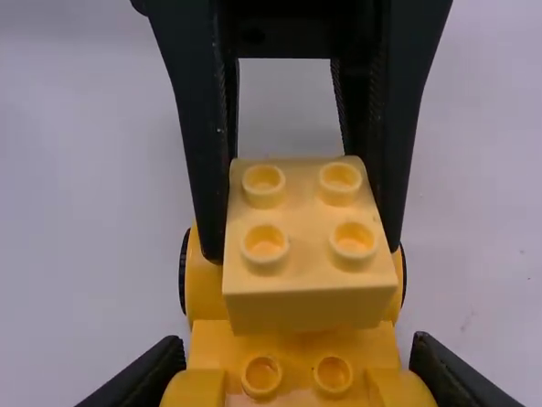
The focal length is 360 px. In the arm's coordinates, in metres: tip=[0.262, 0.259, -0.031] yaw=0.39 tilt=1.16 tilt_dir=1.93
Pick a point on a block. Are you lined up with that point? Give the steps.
Block: pixel (309, 267)
Spot straight below the gripper: (296, 355)
Gap right in the image ≈ 0.000 m
Gap up in the image ≈ 0.003 m
Image right, in the arm's axes = (cos(yaw), sin(yaw)) = (cos(0.39), sin(0.39)) = (0.925, 0.380)
Image up, in the arm's axes = (-sin(yaw), cos(yaw)) = (-0.380, 0.925)
Move = gap right × image right + gap up × image up = 0.000 × (0.925, 0.380) + 0.003 × (-0.380, 0.925) = (-0.001, 0.003) m
Goal = tip + move = (0.262, 0.259) + (-0.001, 0.003) = (0.261, 0.262) m
Length of the move = √((-0.001)² + 0.003²) = 0.003 m
Lined up (within 0.02 m)? 0.003 < 0.02, so yes
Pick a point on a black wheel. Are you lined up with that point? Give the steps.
Black wheel: pixel (185, 240)
Spot straight below the gripper: (296, 355)
Gap right in the image ≈ -0.030 m
Gap up in the image ≈ 0.023 m
Image right, in the arm's axes = (cos(yaw), sin(yaw)) = (cos(0.39), sin(0.39)) = (0.925, 0.380)
Image up, in the arm's axes = (-sin(yaw), cos(yaw)) = (-0.380, 0.925)
Move = gap right × image right + gap up × image up = -0.030 × (0.925, 0.380) + 0.023 × (-0.380, 0.925) = (-0.036, 0.010) m
Goal = tip + move = (0.262, 0.259) + (-0.036, 0.010) = (0.226, 0.269) m
Length of the move = √((-0.036)² + 0.010²) = 0.037 m
Lined up (within 0.02 m)? 0.037 ≥ 0.02, so no
